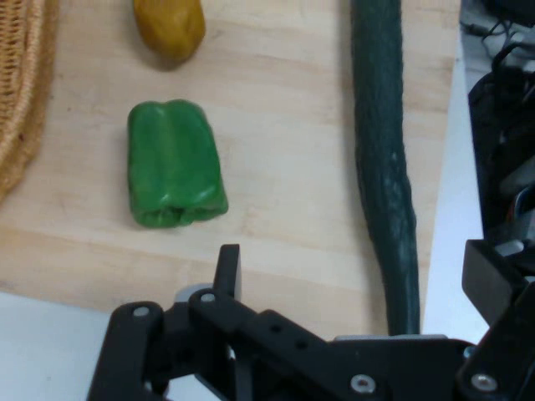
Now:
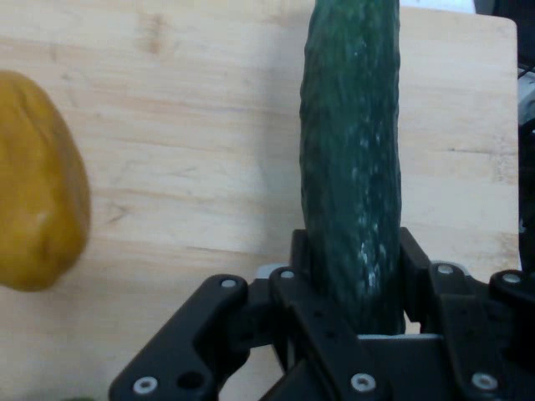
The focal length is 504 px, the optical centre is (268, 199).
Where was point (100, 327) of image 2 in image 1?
[219, 91]
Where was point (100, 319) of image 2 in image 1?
[219, 87]
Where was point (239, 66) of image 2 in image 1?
out of view
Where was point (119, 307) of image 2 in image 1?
[230, 82]
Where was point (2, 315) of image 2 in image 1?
[165, 83]
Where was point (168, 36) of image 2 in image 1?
out of view
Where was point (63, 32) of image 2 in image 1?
out of view
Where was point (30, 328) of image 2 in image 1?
[181, 90]
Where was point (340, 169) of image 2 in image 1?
out of view
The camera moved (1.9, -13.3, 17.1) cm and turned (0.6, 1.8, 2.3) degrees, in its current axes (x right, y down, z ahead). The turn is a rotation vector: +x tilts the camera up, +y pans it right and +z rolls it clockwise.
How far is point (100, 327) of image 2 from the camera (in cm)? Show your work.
In image 1: (219, 91)
Lens distortion: small
With the camera's turn undone = (219, 91) rotated by (-0.6, -1.8, -2.3) degrees = (199, 98)
Disparity in y = 98 - 327 = -229 px
Pixels from centre = 98 - 199 = -101 px
Depth = (focal length * move down - pixels from centre * move ahead) / disparity = (504 * (-13.3) - (-101) * 17.1) / (-229) = (-6703.2 - (-1727.1)) / (-229) = -4976.1 / (-229) = 21.7 cm
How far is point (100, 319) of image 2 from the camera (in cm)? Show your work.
In image 1: (219, 87)
Lens distortion: small
With the camera's turn undone = (219, 87) rotated by (-0.6, -1.8, -2.3) degrees = (199, 94)
Disparity in y = 94 - 319 = -225 px
Pixels from centre = 94 - 199 = -105 px
Depth = (focal length * move down - pixels from centre * move ahead) / disparity = (504 * (-13.3) - (-105) * 17.1) / (-225) = (-6703.2 - (-1795.5)) / (-225) = -4907.7 / (-225) = 21.8 cm
